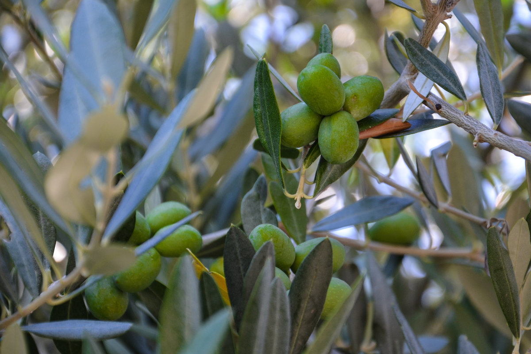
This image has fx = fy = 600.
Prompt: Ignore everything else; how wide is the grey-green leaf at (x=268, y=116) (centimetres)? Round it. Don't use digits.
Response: One centimetre.

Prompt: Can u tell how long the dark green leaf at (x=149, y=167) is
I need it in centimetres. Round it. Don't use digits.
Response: Six centimetres.

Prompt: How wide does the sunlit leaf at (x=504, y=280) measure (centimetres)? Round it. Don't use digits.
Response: One centimetre.

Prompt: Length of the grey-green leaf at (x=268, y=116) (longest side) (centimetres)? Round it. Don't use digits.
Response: Five centimetres.

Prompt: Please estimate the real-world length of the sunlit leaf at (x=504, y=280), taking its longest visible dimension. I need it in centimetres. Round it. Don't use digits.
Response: Five centimetres.

